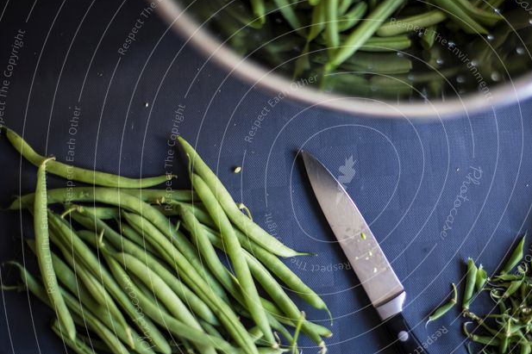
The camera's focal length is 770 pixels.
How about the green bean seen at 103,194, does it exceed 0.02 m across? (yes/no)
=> No
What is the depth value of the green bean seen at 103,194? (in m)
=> 0.466
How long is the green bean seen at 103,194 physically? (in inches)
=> 4.5
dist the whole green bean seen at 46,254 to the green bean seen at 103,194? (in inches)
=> 1.9
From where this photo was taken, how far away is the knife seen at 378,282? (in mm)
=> 484
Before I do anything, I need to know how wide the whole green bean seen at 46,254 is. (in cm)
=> 0.7
